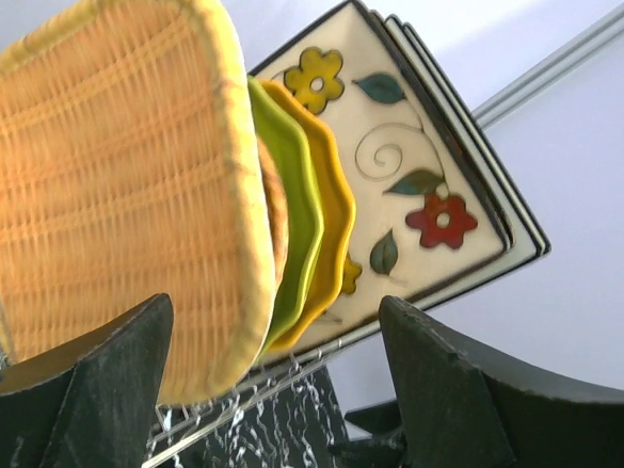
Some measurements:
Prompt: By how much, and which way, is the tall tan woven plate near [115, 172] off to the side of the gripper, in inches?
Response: 3.4 inches to the left, more or less.

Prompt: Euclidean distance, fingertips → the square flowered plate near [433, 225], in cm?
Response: My estimate: 16.4 centimeters.

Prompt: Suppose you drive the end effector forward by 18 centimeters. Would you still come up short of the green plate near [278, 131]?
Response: Nope.

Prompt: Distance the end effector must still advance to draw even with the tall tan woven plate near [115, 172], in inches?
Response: It's 3.5 inches.

